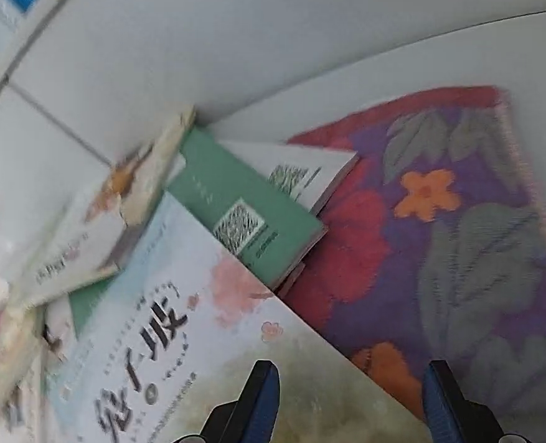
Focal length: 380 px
[request] depth from camera for the point at x=436, y=349
Measure in centimeters.
[reply] I'd estimate 11.5 centimetres.
[request] depth from camera for the point at x=281, y=39
Measure in centimeters.
[reply] I'd estimate 26.0 centimetres.
[request] depth from camera for the point at x=490, y=58
Measure in centimeters.
[reply] I'd estimate 18.5 centimetres.
[request] depth from camera for the point at x=323, y=214
Measure in centimeters.
[reply] I'd estimate 17.4 centimetres.
